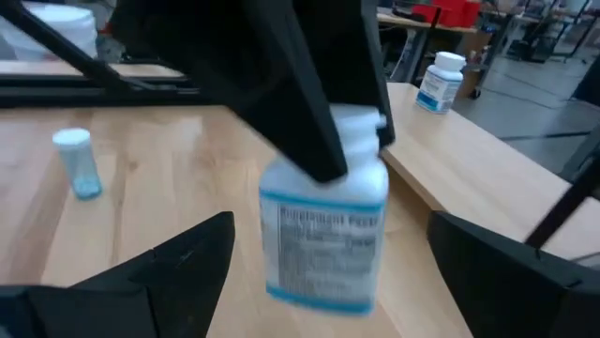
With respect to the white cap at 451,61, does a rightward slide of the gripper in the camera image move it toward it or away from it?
toward it
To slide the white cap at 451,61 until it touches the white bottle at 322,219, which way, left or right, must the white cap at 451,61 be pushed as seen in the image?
left
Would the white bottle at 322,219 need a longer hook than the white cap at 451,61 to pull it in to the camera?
no
